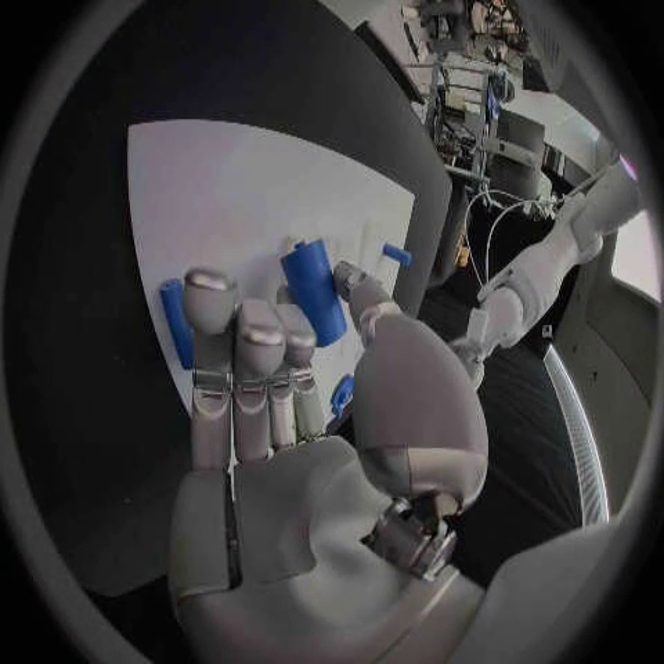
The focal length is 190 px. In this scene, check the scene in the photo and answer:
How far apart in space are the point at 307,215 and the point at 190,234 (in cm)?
9.8

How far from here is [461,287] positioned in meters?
2.420

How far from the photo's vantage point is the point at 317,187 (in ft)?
0.481

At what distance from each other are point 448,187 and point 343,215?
1.775 ft

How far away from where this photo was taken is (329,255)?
0.629 feet

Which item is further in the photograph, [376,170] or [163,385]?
[376,170]

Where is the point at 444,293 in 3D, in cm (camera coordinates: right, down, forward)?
(183.3, -46.6, 252.7)

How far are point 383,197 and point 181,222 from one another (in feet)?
0.774

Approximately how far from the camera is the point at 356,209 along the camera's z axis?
193mm

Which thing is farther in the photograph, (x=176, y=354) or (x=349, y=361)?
(x=349, y=361)

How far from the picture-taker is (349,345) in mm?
306

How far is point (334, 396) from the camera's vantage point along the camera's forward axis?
340mm

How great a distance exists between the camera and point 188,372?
0.404 ft

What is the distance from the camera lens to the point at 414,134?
0.222m

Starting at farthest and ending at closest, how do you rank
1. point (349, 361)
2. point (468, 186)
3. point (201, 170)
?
point (468, 186), point (349, 361), point (201, 170)

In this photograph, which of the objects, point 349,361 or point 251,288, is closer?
point 251,288

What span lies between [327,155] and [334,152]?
0.011 m

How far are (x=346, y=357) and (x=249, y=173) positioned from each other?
0.866 ft

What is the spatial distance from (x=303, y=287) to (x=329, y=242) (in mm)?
79

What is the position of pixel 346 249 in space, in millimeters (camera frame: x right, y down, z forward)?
(23, -76, 207)

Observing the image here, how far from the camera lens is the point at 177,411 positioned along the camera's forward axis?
125mm

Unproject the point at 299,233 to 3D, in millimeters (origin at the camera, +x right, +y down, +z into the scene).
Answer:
(-24, -69, 154)

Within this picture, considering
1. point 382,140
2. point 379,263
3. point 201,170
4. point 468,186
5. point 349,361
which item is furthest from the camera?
point 468,186
